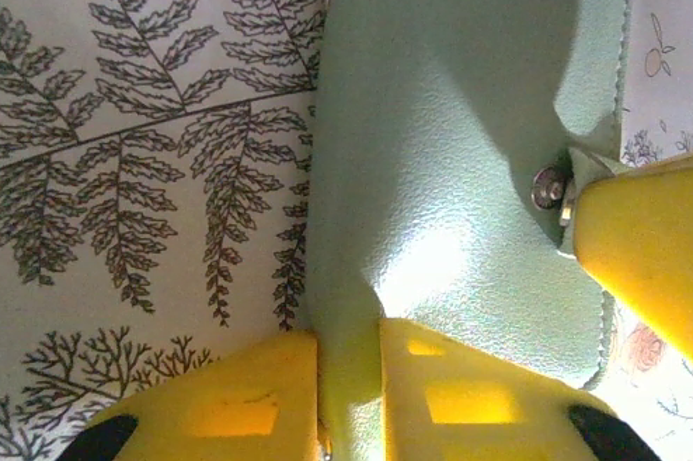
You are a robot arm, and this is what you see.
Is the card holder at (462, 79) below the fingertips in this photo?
No
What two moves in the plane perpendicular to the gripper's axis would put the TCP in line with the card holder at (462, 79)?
Right by 1.8cm / up by 4.3cm
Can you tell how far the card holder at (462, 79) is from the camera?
8.9cm
